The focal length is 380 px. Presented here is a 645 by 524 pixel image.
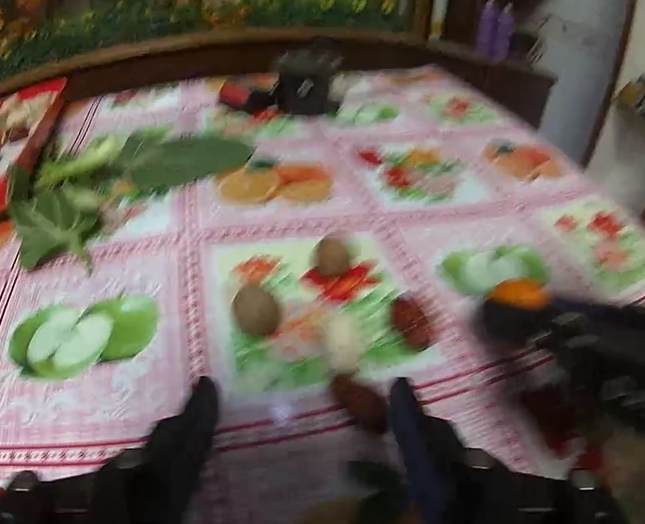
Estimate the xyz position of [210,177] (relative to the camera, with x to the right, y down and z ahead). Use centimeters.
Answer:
(-8.2, -6.3, 27.1)

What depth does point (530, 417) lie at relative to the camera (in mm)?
148

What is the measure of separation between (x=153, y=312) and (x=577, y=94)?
1.649m

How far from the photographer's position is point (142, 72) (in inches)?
35.03

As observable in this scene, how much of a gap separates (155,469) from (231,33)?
1162mm

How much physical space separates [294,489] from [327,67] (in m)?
0.360

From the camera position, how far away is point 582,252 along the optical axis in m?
0.238

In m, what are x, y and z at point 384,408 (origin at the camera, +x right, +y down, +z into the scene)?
(0.024, 0.056, 0.139)

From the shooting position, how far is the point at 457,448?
0.077 metres

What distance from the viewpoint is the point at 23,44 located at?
2.394ft

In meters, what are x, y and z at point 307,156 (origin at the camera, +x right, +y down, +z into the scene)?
(-0.012, -0.088, 0.309)

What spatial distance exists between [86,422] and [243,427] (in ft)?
0.224

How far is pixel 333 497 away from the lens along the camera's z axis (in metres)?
0.120

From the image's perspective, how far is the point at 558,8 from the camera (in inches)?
42.36

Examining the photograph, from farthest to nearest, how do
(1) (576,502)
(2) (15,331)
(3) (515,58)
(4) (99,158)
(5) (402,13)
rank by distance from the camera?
(3) (515,58), (5) (402,13), (4) (99,158), (2) (15,331), (1) (576,502)

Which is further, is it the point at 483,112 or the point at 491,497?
the point at 483,112

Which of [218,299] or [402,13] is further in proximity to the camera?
[402,13]

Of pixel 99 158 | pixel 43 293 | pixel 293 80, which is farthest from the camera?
pixel 293 80

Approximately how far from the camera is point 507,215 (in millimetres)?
267

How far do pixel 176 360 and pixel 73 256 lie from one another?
10.9cm

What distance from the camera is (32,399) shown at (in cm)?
12.8

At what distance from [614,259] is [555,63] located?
4.854 feet
